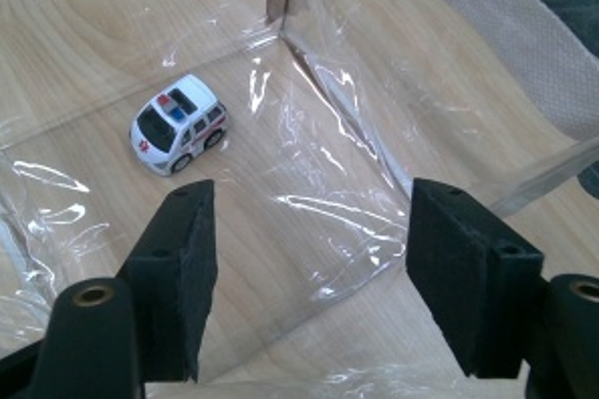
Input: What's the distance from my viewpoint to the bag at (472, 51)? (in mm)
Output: Depth: 358 mm.
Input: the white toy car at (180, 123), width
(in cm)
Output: 6.1 cm, roughly.
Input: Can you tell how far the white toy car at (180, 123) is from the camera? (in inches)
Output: Its depth is about 10.4 in.
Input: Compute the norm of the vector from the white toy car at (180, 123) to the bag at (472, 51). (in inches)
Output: Looks like 9.8 in.
